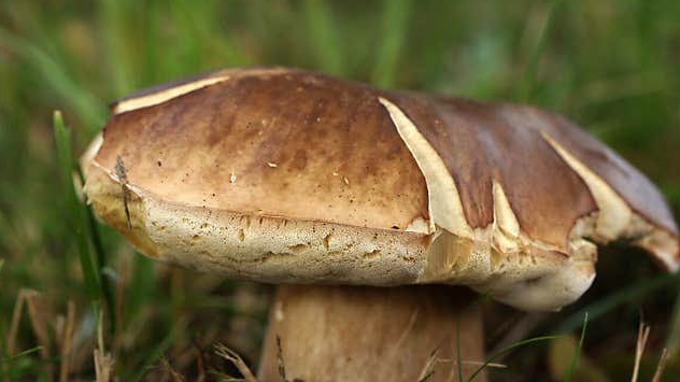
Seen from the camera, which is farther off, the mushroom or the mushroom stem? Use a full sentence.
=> Between the mushroom and the mushroom stem, the greater distance from the camera belongs to the mushroom stem.
